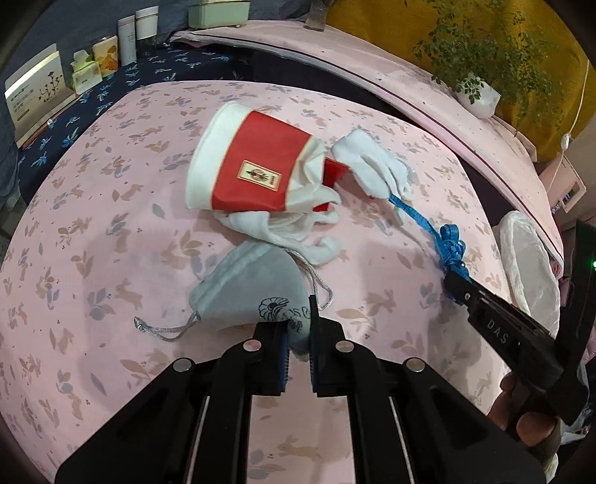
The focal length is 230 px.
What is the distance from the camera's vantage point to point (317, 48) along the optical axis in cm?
38.5

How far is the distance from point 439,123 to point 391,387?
18.35 inches

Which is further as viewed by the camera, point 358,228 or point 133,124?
point 133,124

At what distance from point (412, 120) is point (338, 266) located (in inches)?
15.08

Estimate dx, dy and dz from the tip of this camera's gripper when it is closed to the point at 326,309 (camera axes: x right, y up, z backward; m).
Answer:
(0.020, -0.013, -0.028)

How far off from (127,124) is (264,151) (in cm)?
27.4

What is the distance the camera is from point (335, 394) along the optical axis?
64 millimetres

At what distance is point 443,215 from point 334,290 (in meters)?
0.180

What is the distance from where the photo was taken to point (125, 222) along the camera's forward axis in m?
0.160

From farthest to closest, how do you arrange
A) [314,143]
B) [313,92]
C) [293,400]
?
[313,92] > [314,143] > [293,400]

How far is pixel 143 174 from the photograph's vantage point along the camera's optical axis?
190mm

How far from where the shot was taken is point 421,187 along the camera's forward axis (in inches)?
10.08

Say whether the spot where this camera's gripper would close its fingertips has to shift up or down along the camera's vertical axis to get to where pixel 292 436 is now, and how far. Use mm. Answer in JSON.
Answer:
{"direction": "down", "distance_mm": 92}

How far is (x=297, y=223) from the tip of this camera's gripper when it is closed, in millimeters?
62

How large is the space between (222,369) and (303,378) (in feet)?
0.294

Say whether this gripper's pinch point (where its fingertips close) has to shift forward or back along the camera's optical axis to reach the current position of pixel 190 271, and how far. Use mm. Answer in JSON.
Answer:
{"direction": "forward", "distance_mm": 23}

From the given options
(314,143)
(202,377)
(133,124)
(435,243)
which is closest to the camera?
(202,377)

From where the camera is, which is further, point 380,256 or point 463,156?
point 463,156

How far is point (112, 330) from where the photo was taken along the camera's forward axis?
0.384 ft

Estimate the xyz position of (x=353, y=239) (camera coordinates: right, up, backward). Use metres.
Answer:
(0.047, 0.002, -0.194)

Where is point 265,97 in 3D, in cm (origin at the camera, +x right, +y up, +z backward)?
(-5.0, 21.5, -29.1)

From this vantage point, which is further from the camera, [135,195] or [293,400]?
[135,195]

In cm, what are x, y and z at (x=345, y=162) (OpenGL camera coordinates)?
(4.1, 7.0, -19.2)

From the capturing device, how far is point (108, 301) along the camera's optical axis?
126mm

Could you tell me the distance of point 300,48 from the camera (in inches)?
15.21

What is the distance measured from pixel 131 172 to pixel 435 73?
798mm

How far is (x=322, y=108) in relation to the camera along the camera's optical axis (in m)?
0.303
